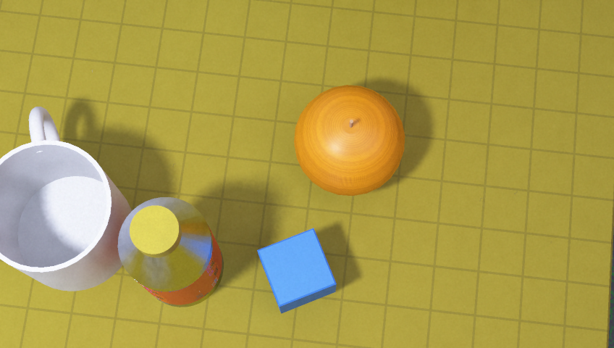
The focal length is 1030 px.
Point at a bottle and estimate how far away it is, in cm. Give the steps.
Location: (171, 251)
Opposite edges: (140, 283), (204, 219)
Span in pixels = sqrt((204 - 140)**2 + (283 - 219)**2) = 91 px
Actual span ~ 5.7 cm
Depth = focal length * actual span / span in pixels = 1030 * 5.7 / 91 = 64.5 cm
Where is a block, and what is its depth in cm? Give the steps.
Location: (297, 270)
Opposite edges: (285, 239), (310, 301)
Span in pixels = sqrt((310 - 285)**2 + (301 - 239)**2) = 67 px
Actual span ~ 4.8 cm
Depth = focal length * actual span / span in pixels = 1030 * 4.8 / 67 = 73.8 cm
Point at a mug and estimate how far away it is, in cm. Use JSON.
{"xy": [59, 211], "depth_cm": 76.5}
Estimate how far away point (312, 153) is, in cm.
71.6
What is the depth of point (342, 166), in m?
0.709
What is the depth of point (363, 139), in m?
0.707
